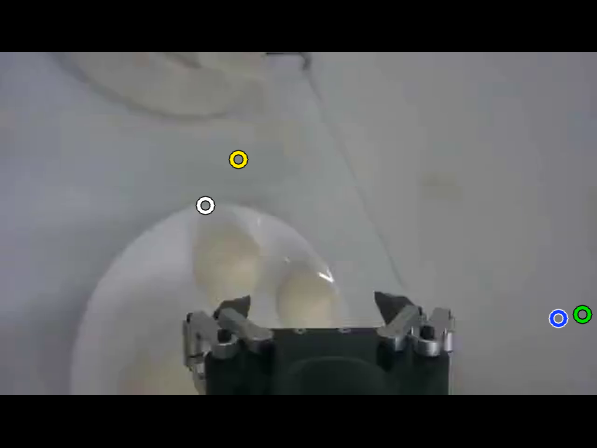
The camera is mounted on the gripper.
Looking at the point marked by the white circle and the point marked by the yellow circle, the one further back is the point marked by the yellow circle.
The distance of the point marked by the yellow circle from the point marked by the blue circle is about fifty-one centimetres.
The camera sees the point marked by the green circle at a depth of forty-one centimetres.
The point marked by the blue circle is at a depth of forty-three centimetres.
